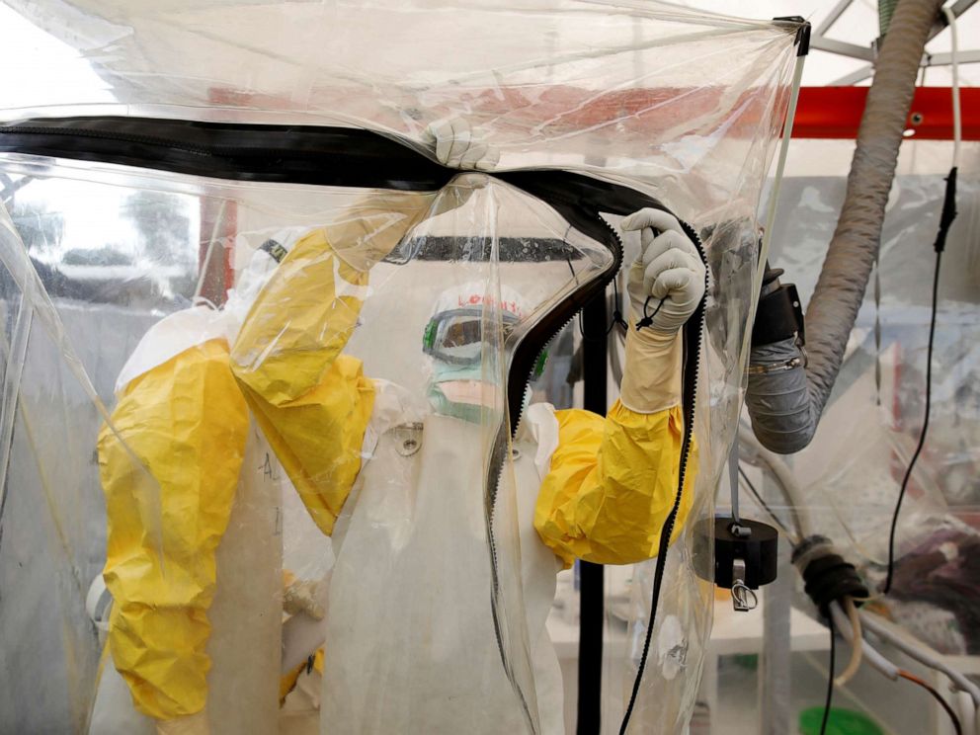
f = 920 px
How long is the goggles located at <465, 337> in actual size? Use centimetres.
Answer: 18
I'm wondering how far the face mask located at <461, 391> is from the goggles located at <465, 337>. Use centimetres.
Answer: 9
Measured side to side, is the yellow sleeve located at <169, 521> larger than 30 centimeters?
Answer: nope
What's the depth of the face mask in this frame? Use centimetres.
Answer: 136
